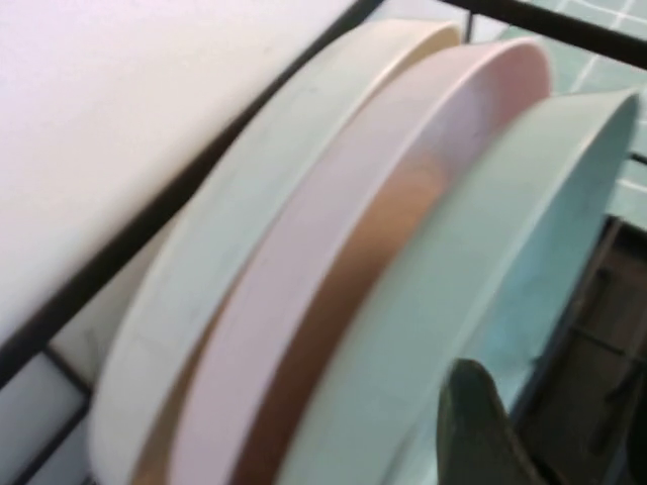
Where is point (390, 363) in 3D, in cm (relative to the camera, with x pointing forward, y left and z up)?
(11.3, -1.2, -2.1)

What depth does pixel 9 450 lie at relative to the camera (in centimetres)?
20.3

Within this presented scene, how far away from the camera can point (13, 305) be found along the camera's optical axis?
177 millimetres

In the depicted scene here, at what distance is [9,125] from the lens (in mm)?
154

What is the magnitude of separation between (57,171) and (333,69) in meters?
0.08

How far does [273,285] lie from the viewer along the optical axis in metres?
0.12

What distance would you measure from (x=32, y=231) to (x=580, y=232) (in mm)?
195

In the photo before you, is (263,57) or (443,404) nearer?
(443,404)

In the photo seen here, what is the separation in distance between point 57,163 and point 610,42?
0.21 meters

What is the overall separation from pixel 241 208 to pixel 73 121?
68 mm

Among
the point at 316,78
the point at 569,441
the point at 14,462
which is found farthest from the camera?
the point at 569,441

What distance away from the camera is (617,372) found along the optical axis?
0.29 metres

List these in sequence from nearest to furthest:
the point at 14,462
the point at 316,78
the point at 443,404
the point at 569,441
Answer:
the point at 443,404
the point at 316,78
the point at 14,462
the point at 569,441

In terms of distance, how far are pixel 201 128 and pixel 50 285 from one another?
0.07 metres

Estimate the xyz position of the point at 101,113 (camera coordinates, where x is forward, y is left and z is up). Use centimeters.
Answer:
(17.6, 6.4, 3.8)

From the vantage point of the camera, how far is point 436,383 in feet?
0.36

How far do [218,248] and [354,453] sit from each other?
0.05 metres

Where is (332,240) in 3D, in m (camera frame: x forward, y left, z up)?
(0.121, -0.001, 0.001)

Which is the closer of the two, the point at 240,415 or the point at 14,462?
the point at 240,415

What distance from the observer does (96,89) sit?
0.17 meters

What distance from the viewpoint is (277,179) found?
0.431 feet

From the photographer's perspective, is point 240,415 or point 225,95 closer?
point 240,415

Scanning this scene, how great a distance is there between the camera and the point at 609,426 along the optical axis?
0.28 meters
